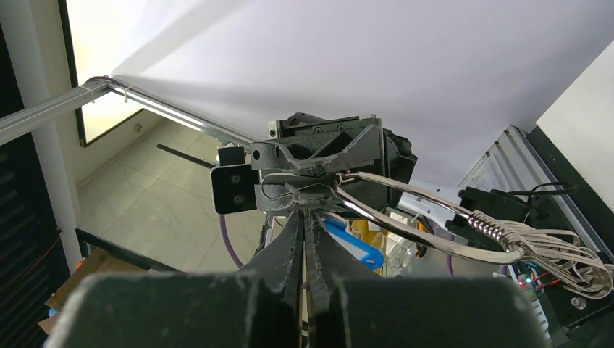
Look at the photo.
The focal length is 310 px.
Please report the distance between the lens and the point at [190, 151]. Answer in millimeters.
I'd say 3492 millimeters.

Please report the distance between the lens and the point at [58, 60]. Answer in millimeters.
I'd say 2022 millimeters.

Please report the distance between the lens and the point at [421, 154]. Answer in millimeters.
I'd say 736 millimeters.

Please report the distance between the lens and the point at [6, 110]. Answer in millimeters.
I'd say 1747 millimeters.

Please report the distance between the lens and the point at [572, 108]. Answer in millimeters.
I'd say 502 millimeters.

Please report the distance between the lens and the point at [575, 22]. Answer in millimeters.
I'd say 516 millimeters.

